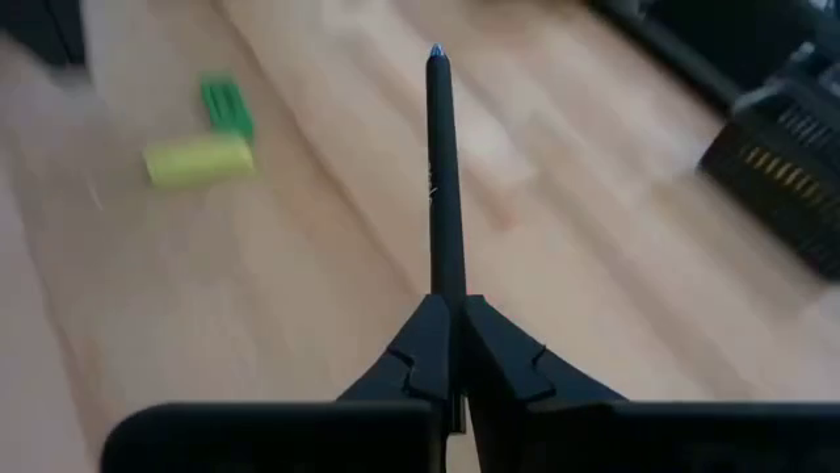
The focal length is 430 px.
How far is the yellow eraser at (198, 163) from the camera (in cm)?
22.9
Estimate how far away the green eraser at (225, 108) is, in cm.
25.1
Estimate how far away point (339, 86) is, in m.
0.29
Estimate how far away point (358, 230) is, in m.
0.23
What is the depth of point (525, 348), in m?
0.08
